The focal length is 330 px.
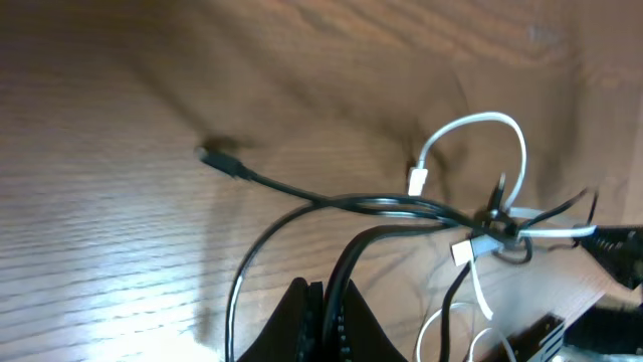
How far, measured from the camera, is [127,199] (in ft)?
0.550

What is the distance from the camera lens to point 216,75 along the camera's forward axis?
18.5 centimetres

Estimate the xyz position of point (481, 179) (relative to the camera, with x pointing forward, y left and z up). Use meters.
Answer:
(0.366, -0.178, 0.002)

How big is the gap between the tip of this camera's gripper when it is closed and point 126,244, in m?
0.128

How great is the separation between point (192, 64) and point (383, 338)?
17.0 centimetres

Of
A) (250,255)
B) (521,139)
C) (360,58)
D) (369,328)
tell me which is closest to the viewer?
(369,328)

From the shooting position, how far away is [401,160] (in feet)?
0.932

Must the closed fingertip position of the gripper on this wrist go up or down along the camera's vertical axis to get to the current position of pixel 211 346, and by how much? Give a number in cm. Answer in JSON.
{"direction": "down", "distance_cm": 7.1}

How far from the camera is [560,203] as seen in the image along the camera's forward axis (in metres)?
0.513

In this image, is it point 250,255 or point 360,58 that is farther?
point 360,58

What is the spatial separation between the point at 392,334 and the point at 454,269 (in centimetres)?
10.4

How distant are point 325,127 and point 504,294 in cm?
37.6

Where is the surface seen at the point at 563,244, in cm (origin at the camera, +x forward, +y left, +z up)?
(54.7, -40.5, -10.7)

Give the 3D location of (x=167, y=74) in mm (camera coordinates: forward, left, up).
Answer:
(170, 82, 56)

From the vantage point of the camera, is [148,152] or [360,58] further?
[360,58]

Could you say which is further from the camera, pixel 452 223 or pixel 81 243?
pixel 452 223

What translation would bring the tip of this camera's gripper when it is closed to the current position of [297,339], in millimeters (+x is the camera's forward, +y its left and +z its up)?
(-33, 4, 3)

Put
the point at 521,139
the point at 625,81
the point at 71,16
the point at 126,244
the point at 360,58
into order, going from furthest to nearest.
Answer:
the point at 625,81 > the point at 521,139 > the point at 360,58 > the point at 126,244 > the point at 71,16

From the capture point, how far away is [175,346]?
0.634ft

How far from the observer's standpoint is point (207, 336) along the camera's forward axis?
0.670 ft

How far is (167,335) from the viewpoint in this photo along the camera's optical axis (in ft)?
0.622

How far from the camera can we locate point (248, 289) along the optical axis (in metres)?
0.216

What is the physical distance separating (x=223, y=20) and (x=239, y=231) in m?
0.125

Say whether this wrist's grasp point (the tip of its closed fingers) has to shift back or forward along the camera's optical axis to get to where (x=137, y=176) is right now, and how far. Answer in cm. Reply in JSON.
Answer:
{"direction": "forward", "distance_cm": 7.4}

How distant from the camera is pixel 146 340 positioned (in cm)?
18.3

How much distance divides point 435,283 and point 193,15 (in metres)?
0.319

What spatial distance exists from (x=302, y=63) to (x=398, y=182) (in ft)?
0.431
